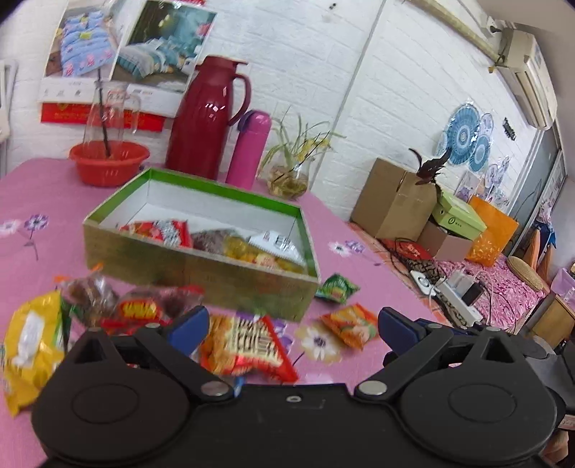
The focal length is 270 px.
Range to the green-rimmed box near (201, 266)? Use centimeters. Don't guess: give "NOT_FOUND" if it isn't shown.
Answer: about 26.1 cm
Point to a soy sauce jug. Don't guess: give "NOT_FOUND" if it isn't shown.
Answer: NOT_FOUND
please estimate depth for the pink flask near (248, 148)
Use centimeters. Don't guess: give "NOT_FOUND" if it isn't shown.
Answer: about 52.8 cm
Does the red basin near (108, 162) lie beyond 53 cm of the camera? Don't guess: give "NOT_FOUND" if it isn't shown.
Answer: no
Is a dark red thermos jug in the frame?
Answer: yes
